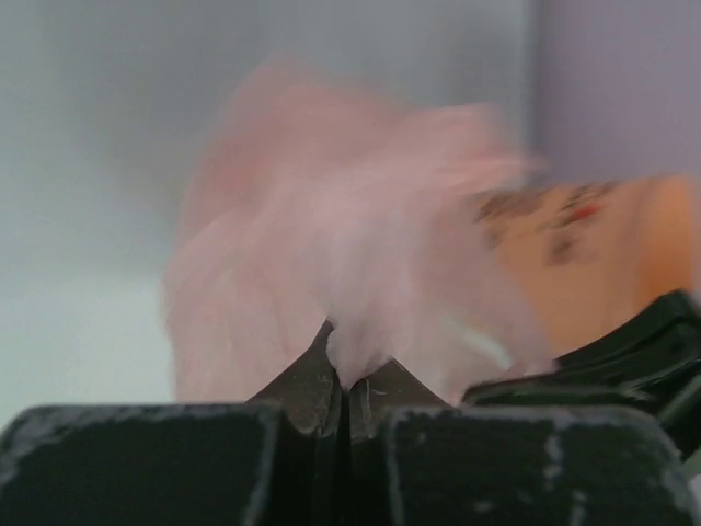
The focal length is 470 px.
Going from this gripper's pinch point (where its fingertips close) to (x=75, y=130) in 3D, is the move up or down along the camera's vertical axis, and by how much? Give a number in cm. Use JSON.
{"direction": "up", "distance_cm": 11.5}

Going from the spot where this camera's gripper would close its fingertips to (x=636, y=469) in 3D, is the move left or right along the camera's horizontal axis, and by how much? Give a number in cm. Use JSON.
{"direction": "right", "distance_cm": 2.0}

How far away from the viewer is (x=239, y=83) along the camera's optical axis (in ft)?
1.413

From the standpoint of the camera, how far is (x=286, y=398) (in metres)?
0.080

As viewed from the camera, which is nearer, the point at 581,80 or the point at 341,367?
the point at 341,367

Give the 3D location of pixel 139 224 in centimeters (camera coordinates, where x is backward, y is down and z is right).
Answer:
(-37.9, -3.1, -17.0)

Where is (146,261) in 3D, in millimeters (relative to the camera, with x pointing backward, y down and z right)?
(-385, -1, -167)

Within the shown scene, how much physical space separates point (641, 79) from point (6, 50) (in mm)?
781

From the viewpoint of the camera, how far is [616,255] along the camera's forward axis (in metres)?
0.460

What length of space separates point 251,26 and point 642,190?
41.9 centimetres

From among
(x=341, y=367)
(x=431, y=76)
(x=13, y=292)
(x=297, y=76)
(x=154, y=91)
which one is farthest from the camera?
(x=431, y=76)

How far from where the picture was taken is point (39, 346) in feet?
1.109

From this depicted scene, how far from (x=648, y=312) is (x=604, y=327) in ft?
0.786

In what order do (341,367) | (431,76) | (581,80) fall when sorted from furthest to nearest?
(581,80) → (431,76) → (341,367)

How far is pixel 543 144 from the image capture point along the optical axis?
81.7cm

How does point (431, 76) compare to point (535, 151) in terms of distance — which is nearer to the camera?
point (431, 76)

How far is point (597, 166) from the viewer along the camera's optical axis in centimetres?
75.7

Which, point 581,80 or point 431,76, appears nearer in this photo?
point 431,76

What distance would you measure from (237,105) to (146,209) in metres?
0.127

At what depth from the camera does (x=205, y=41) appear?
0.406 m

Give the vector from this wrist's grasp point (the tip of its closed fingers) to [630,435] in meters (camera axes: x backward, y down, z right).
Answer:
(0.117, -0.006, 0.020)

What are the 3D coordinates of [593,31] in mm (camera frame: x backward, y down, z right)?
(-740, -368, 385)

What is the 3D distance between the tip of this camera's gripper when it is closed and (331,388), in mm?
64

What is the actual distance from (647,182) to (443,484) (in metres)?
0.555

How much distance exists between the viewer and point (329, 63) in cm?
49.7

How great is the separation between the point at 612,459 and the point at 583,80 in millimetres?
869

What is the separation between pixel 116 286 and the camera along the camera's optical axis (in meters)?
0.371
